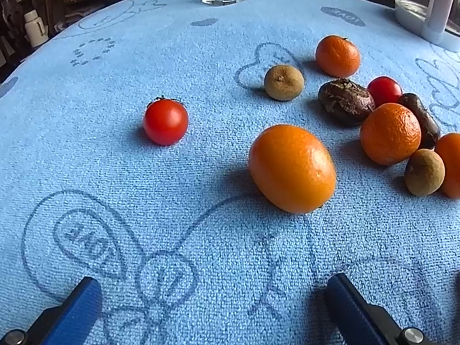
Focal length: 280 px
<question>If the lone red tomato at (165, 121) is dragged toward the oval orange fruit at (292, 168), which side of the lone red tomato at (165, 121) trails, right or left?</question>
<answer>left</answer>
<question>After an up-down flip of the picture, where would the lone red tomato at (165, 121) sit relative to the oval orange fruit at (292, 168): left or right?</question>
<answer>left</answer>
